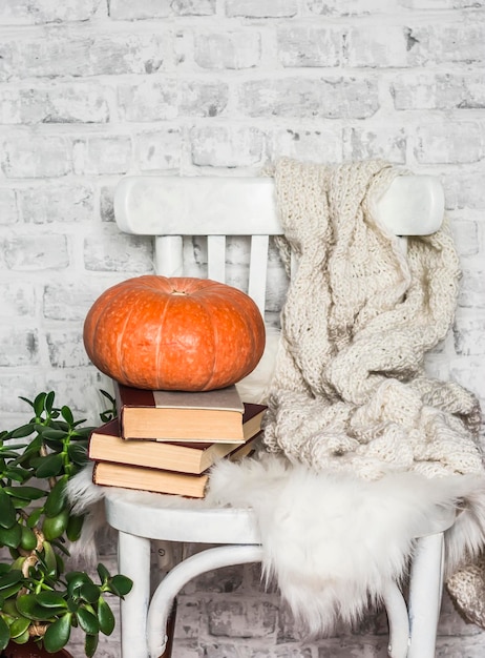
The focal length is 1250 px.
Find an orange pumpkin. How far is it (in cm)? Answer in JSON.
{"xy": [174, 334], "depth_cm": 145.4}
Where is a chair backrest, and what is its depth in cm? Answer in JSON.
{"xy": [247, 219], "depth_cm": 174.8}
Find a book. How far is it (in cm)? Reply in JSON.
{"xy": [166, 450], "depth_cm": 144.1}
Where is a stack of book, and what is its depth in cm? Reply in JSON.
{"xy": [172, 438], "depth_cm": 143.9}
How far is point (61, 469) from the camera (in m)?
1.554
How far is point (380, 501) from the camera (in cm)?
137.0
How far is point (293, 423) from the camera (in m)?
1.548
